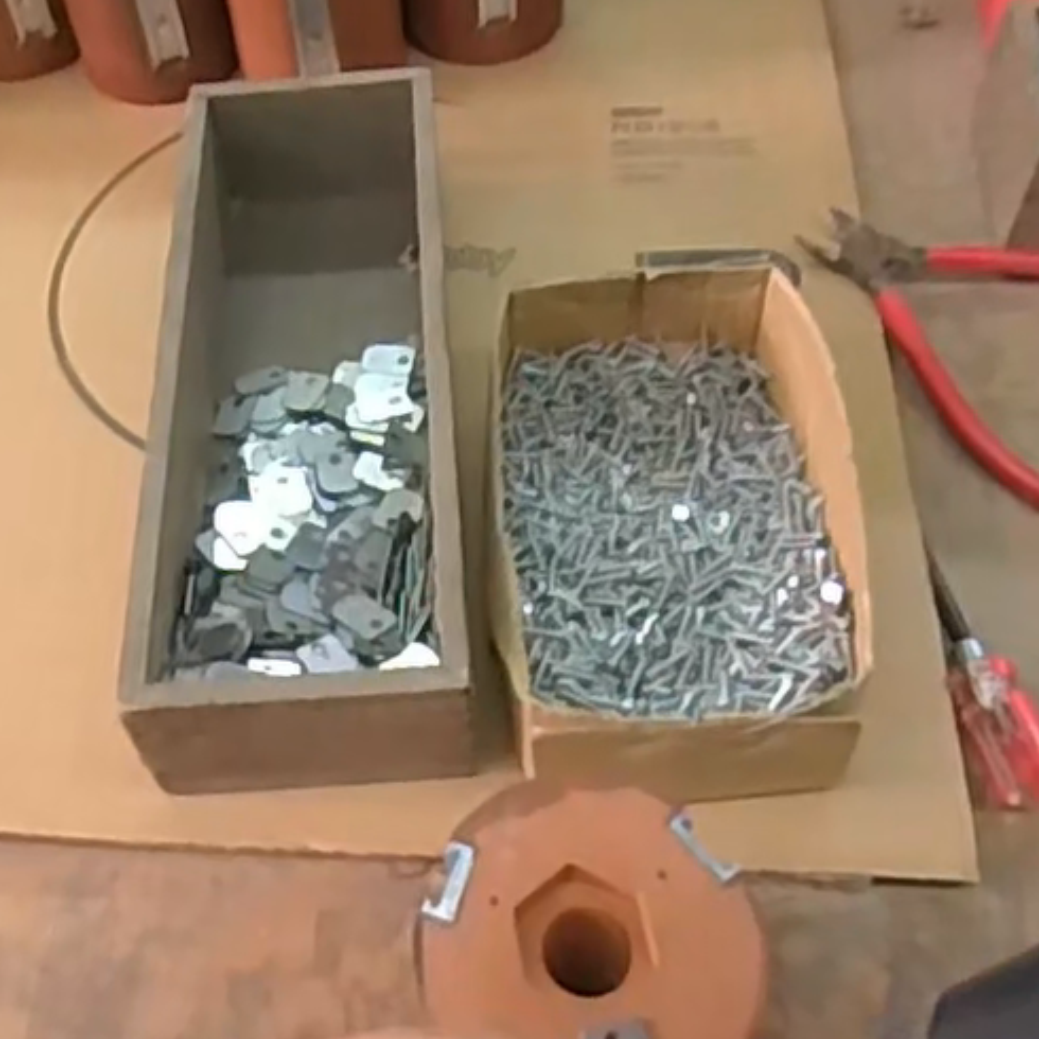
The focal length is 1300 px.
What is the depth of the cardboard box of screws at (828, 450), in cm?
43.5
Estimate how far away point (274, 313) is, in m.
0.442
